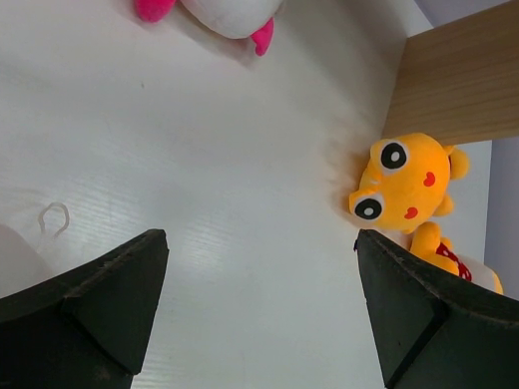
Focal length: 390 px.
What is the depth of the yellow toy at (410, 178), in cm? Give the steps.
Physical size: about 11.1 cm
Endpoints: (389, 230), (429, 136)
Size in the image = sqrt((429 - 389)^2 + (230 - 136)^2) = 102 px
Distance from the camera = focal length * physical size / size in the image = 390 * 11.1 / 102 = 42.4 cm
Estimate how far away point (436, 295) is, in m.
0.082
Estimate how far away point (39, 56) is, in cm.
23.9
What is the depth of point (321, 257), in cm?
41.4
